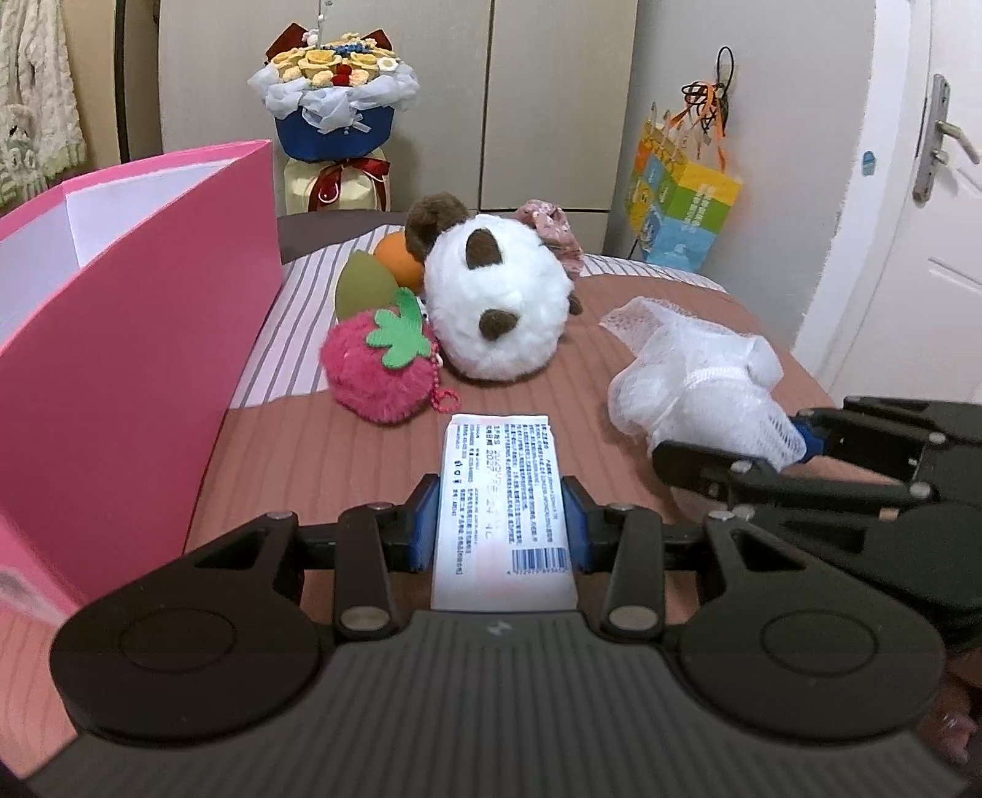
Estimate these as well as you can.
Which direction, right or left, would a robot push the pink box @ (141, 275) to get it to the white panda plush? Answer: right
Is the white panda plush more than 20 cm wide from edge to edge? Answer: no
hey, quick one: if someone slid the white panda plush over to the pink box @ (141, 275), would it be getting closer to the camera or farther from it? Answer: closer
